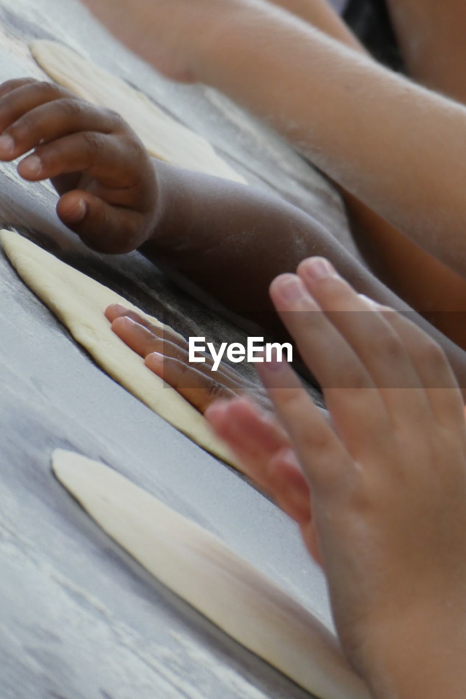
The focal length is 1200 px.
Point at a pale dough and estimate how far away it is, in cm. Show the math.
Pixel: (130, 110)
Edge pixels: (31, 43), (243, 182)
Apparent size = sqrt((243 - 31)^2 + (182 - 43)^2) = 254 px
Real size ≈ 20.0 cm
Distance from the camera = focal length * real size / apparent size = 1200 * 20.0 / 254 = 94.5 cm
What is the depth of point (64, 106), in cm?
65.4
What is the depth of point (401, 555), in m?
0.48
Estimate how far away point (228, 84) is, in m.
0.56
